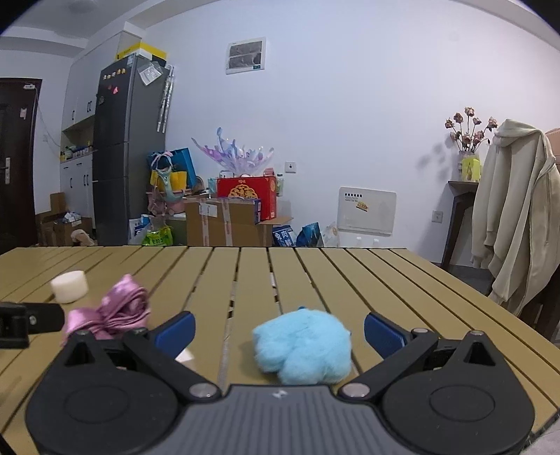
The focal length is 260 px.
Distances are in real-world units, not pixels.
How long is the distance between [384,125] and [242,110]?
115.7cm

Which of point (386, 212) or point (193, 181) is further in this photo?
point (193, 181)

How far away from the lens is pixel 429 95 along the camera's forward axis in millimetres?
1509

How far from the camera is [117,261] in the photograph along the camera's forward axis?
1.495 feet

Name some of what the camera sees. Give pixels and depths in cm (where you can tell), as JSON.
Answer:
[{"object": "beige jacket", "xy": [518, 224]}, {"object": "table", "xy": [350, 280], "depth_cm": 41.6}, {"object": "blue ball", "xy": [303, 347], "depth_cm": 19.5}, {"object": "pink wrapper", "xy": [112, 315], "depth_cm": 20.7}, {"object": "small white wedge", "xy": [184, 356]}, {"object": "foam cylinder", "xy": [69, 286], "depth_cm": 28.1}]

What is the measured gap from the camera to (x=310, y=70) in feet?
5.578

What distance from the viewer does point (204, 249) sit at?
552mm

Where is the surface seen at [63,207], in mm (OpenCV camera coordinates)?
(-2797, -580, 2421)

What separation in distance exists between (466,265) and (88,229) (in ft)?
12.144

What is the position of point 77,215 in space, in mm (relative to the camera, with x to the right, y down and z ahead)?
(-2385, -438, 2325)

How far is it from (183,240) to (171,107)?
1.330 m

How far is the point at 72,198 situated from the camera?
7.825 feet

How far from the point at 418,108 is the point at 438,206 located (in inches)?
30.86

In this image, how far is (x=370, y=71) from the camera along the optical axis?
5.205 ft

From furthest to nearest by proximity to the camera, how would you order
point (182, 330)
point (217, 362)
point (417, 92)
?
point (417, 92) → point (217, 362) → point (182, 330)

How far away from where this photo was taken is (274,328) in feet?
0.719

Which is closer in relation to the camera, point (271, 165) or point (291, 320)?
point (291, 320)

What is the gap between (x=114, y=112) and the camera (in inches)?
64.96
